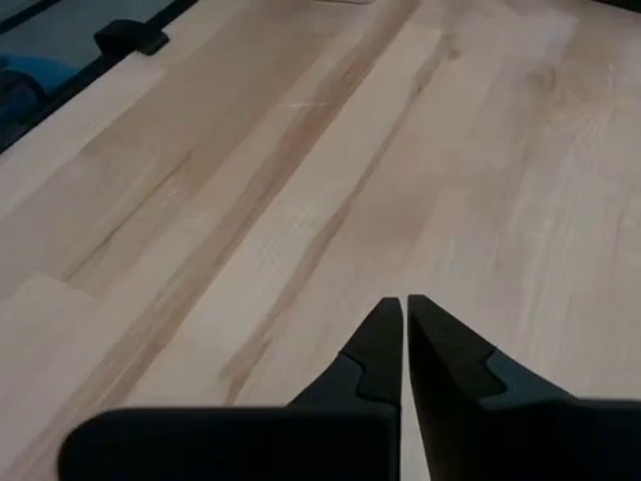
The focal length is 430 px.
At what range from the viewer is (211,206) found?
27.9cm

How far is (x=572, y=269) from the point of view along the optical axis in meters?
0.245

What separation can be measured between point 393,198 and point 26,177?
0.239m

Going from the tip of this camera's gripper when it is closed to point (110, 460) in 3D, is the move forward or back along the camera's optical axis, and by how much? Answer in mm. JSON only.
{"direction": "back", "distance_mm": 70}

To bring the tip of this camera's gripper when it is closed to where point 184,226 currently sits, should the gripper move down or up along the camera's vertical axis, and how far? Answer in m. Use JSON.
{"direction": "up", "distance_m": 0.027}

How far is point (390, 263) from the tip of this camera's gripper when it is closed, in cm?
14.6

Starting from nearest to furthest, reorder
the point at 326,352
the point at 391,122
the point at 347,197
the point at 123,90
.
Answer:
the point at 326,352 → the point at 347,197 → the point at 391,122 → the point at 123,90

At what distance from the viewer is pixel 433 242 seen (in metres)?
0.259

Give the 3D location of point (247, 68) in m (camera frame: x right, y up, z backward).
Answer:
(-0.058, 0.138, -0.354)

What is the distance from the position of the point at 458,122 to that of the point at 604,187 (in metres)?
0.111

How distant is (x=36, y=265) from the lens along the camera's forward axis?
25.9 cm

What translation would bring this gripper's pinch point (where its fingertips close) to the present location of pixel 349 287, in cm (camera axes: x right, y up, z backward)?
(-0.3, -0.8, -13.6)

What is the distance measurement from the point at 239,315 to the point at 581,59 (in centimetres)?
35.6

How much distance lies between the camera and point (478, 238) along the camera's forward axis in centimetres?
25.9

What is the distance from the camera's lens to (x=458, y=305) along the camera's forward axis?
9.29 inches

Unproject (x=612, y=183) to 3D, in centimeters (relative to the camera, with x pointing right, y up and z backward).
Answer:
(20.1, 3.9, -28.0)

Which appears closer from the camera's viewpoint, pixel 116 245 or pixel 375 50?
pixel 116 245

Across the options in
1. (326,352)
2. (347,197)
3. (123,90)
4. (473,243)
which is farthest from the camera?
(123,90)

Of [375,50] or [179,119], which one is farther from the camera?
[375,50]

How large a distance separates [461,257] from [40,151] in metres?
0.287

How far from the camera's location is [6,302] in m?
0.247

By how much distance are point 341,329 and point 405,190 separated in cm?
10.5

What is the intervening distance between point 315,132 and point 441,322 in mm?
245

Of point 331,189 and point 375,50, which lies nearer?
point 331,189

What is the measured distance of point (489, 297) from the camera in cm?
23.8

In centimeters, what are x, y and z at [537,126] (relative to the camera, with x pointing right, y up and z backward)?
(16.4, 8.6, -31.3)

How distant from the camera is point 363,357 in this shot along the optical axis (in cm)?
7.2
